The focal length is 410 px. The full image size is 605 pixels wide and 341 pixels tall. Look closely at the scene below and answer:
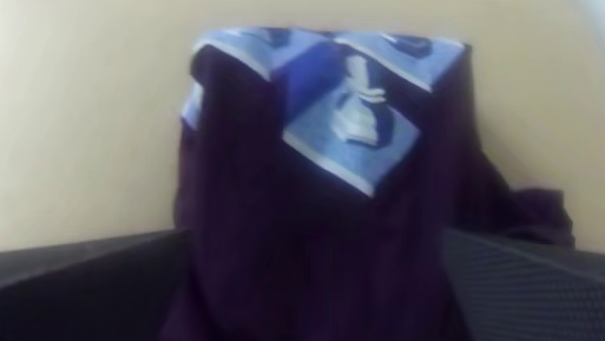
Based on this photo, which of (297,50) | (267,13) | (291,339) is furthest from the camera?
(267,13)

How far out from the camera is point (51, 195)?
0.21m

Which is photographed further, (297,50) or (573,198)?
(573,198)

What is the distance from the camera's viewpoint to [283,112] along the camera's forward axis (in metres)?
0.15

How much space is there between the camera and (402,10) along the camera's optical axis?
288mm

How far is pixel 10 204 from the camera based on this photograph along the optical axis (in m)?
0.20

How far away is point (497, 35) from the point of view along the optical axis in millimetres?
304

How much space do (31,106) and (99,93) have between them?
1.98 inches

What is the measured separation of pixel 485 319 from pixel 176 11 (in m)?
0.26

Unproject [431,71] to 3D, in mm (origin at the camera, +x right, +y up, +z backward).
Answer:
(66, 51, -197)

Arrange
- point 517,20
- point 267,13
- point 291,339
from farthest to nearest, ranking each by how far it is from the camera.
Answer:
1. point 517,20
2. point 267,13
3. point 291,339

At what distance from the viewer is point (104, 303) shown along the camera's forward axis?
6.8cm

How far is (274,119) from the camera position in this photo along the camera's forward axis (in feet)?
0.49

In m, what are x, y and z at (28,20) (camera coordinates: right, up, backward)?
(-0.199, 0.102, -0.228)

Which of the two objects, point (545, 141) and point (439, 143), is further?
point (545, 141)

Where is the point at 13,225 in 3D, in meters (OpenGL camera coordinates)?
(-0.177, -0.038, -0.201)

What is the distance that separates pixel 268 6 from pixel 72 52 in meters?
0.14

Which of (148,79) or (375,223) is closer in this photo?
(375,223)

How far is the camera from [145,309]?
0.278 ft

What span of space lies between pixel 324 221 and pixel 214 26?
0.560ft

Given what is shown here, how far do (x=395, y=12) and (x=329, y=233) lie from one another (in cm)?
20.8

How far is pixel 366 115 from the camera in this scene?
0.17 meters

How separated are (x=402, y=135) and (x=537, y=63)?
223 millimetres
